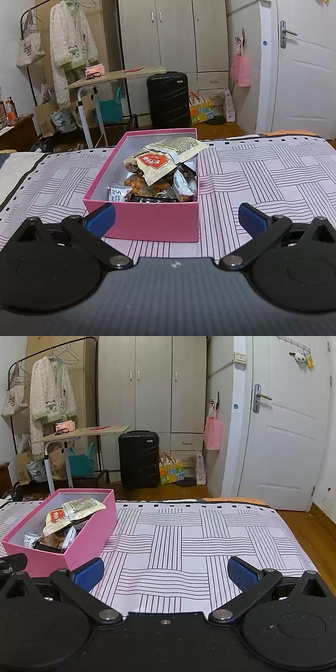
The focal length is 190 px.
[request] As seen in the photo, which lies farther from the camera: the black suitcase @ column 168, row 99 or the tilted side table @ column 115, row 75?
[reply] the black suitcase
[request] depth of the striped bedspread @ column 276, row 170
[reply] 49.0 centimeters
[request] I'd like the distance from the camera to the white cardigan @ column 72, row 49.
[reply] 118.4 centimeters
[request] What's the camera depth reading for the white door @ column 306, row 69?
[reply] 110.9 centimeters
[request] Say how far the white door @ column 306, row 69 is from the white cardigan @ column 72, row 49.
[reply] 189.7 centimeters
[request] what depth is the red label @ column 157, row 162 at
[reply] 37.2 centimeters
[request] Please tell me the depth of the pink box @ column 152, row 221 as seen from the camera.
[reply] 32.4 centimeters
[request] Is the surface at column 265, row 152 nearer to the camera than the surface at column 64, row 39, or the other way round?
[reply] the surface at column 265, row 152
